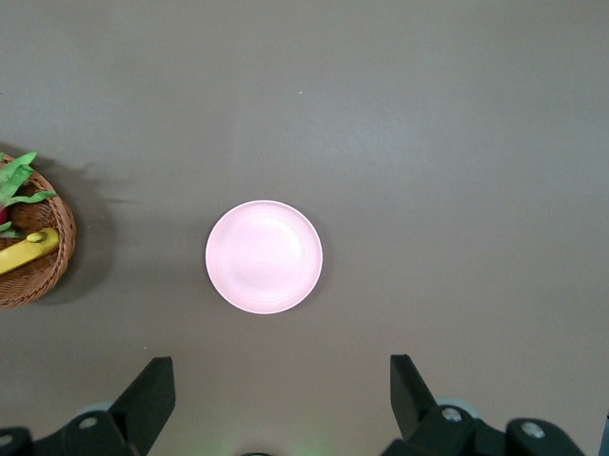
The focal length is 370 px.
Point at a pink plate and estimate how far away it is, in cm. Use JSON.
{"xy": [263, 254], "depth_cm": 64.1}
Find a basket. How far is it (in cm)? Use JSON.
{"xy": [26, 284], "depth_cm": 60.0}
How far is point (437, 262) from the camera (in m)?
0.66
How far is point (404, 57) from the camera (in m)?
0.61
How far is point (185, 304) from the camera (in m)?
0.66
